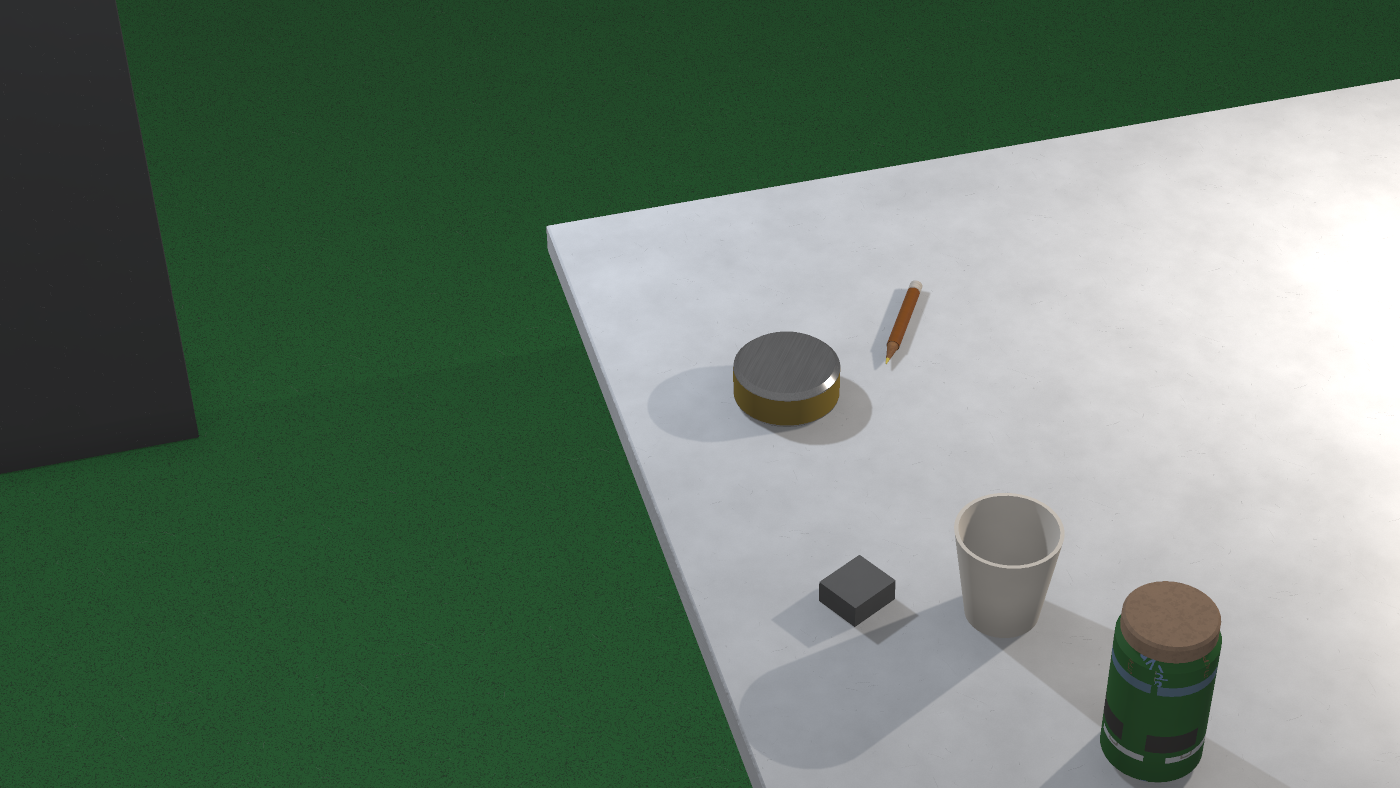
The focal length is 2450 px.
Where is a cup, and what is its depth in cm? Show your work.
Pixel: (1010, 544)
Edge pixels: (1004, 493), (1022, 634)
Apparent size = sqrt((1022 - 1004)**2 + (634 - 493)**2) = 142 px
Real size ~ 10.1 cm
Distance from the camera = focal length * real size / apparent size = 2450 * 10.1 / 142 = 174.3 cm
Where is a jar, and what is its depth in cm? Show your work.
Pixel: (1161, 681)
Edge pixels: (1109, 673), (1213, 690)
Apparent size = sqrt((1213 - 1109)**2 + (690 - 673)**2) = 105 px
Real size ~ 6.7 cm
Distance from the camera = focal length * real size / apparent size = 2450 * 6.7 / 105 = 156.3 cm
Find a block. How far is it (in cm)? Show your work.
Pixel: (857, 590)
Edge pixels: (831, 608), (882, 572)
Apparent size = sqrt((882 - 831)**2 + (608 - 572)**2) = 62 px
Real size ~ 4.7 cm
Distance from the camera = focal length * real size / apparent size = 2450 * 4.7 / 62 = 185.7 cm
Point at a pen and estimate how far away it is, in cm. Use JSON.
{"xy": [903, 318], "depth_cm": 202.4}
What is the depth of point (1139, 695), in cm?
160.1
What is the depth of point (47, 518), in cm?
291.2
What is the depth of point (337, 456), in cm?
299.0
